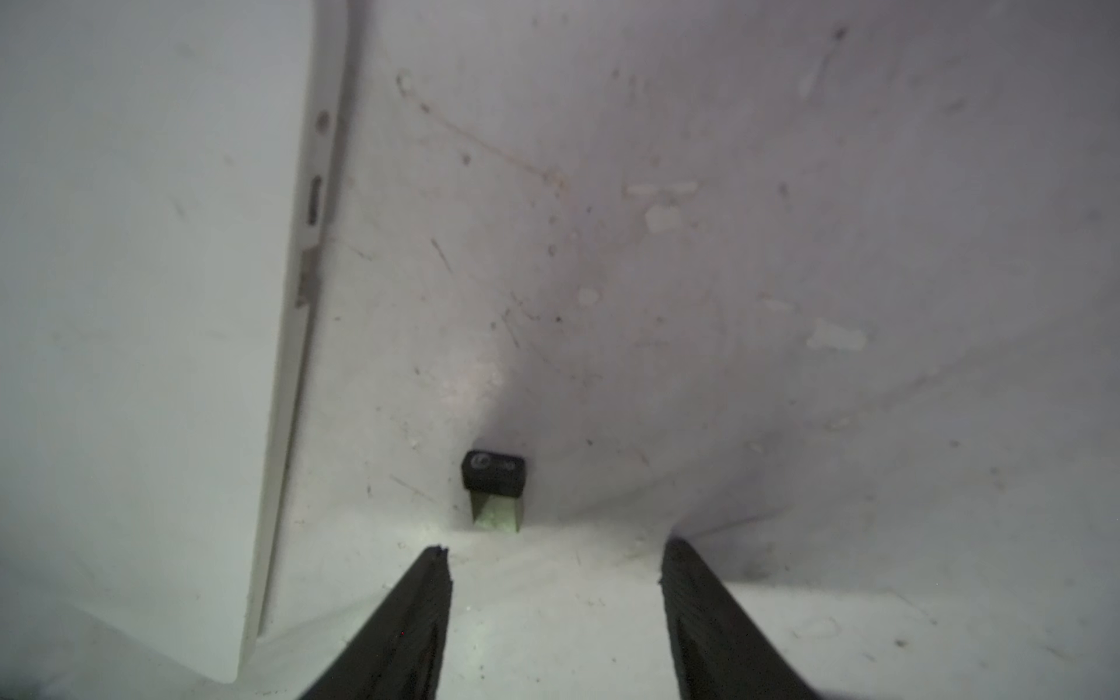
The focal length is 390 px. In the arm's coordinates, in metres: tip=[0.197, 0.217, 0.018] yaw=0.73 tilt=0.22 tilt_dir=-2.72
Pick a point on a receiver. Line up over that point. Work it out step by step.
Receiver: at (494, 487)
Spot straight below the gripper: (560, 544)
Offset right in the image ≈ -0.016 m
Offset up in the image ≈ 0.018 m
Image right, in the arm's axes = (cos(yaw), sin(yaw)) = (cos(0.73), sin(0.73)) = (0.745, 0.667)
Image up, in the arm's axes = (-sin(yaw), cos(yaw)) = (-0.667, 0.745)
Move = offset right × image right + offset up × image up = -0.016 × (0.745, 0.667) + 0.018 × (-0.667, 0.745) = (-0.024, 0.003) m
Target = tip + move = (0.197, 0.217) + (-0.024, 0.003) = (0.173, 0.220) m
Distance to move = √((-0.024)² + 0.003²) = 0.024 m
Lined up before the move (within 0.02 m)? 0.024 ≥ 0.02, so no
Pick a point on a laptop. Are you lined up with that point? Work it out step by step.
Laptop: at (151, 302)
Spot straight below the gripper: (560, 544)
Offset right in the image ≈ -0.080 m
Offset up in the image ≈ 0.059 m
Image right, in the arm's axes = (cos(yaw), sin(yaw)) = (cos(0.73), sin(0.73)) = (0.745, 0.667)
Image up, in the arm's axes = (-sin(yaw), cos(yaw)) = (-0.667, 0.745)
Move = offset right × image right + offset up × image up = -0.080 × (0.745, 0.667) + 0.059 × (-0.667, 0.745) = (-0.099, -0.009) m
Target = tip + move = (0.197, 0.217) + (-0.099, -0.009) = (0.098, 0.208) m
Distance to move = √((-0.099)² + (-0.009)²) = 0.099 m
Lined up (within 0.02 m)? 0.099 ≥ 0.02, so no
